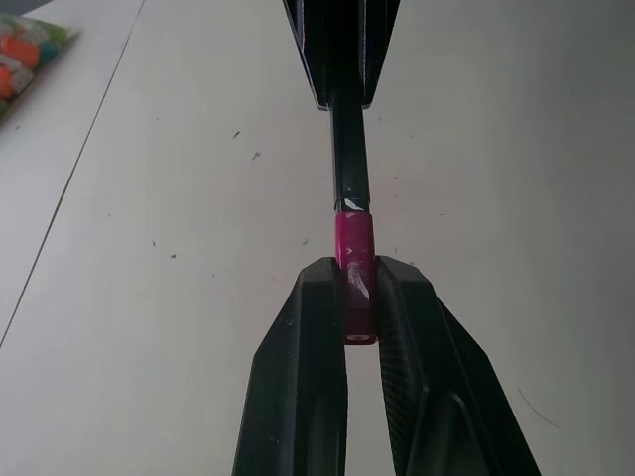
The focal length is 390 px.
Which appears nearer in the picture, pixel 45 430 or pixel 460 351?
pixel 460 351

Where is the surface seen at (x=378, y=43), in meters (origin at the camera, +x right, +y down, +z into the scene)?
(0.016, -0.052, 0.102)

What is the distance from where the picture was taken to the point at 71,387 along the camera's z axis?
18.2 centimetres

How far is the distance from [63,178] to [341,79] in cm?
25.6

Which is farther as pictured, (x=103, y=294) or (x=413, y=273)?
(x=103, y=294)

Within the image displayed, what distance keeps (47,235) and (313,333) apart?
25.5 centimetres

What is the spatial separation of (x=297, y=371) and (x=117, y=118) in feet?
0.984

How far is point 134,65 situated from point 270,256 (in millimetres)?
256

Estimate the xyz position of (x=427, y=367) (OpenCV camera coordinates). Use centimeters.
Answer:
(1.7, 2.0, 6.2)

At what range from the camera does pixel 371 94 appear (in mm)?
109

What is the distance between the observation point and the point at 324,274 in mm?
85

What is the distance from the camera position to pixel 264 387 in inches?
2.43

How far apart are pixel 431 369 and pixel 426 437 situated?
0.012m

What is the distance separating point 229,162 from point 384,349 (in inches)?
6.65

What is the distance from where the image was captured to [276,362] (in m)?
0.065

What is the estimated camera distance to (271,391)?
0.201 feet

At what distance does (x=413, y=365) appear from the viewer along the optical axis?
0.063 metres

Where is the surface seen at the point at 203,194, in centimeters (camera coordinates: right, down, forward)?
(-6.3, -2.5, 21.7)

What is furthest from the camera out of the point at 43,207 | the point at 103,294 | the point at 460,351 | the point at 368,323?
the point at 43,207

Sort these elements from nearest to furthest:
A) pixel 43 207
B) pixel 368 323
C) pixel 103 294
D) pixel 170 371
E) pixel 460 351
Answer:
pixel 460 351 < pixel 368 323 < pixel 170 371 < pixel 103 294 < pixel 43 207

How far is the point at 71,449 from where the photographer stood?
0.165m

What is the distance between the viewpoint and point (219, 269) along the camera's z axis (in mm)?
187

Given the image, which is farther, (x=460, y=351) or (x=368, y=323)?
(x=368, y=323)
